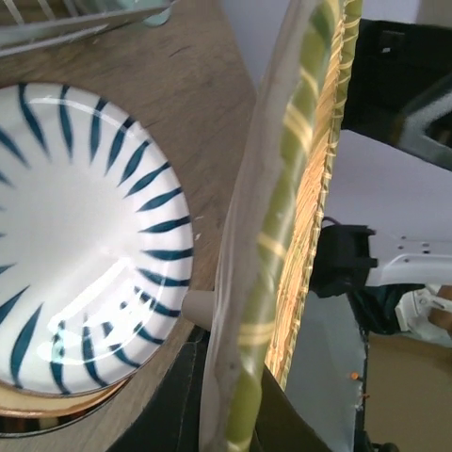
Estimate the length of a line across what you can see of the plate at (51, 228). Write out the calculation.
Actual size ≈ 19.2 cm
Edge pixels: (51, 84), (51, 394)
Apparent size = 394 - 84 = 310 px
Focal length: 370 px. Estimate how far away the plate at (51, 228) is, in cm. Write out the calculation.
Distance from the camera = focal length × actual size / apparent size = 370 × 19.2 / 310 = 22.9 cm
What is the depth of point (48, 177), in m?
0.238
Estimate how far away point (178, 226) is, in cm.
32.2
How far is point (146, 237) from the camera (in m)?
0.298
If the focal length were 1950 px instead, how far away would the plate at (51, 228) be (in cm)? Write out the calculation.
Distance from the camera = focal length × actual size / apparent size = 1950 × 19.2 / 310 = 120.8 cm
